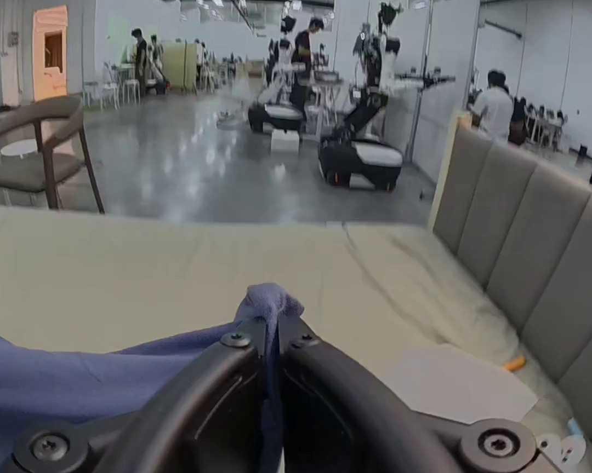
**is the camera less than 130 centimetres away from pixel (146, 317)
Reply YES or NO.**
YES.

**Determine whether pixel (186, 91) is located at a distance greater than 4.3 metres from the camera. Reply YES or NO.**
YES.

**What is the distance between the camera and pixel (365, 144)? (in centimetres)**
Approximately 249.9 centimetres.

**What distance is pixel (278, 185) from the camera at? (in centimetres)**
Approximately 247.7 centimetres.

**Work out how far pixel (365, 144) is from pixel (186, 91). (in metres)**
Approximately 5.760 metres.

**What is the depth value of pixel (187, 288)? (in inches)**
Approximately 26.2 inches.

